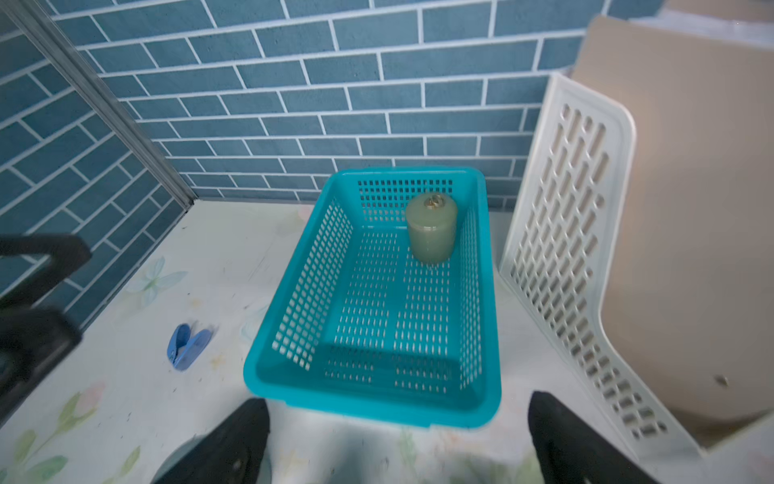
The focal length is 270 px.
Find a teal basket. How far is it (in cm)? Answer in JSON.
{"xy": [375, 341], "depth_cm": 40.7}
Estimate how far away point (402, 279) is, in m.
0.470
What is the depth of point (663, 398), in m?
0.263
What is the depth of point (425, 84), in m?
0.433
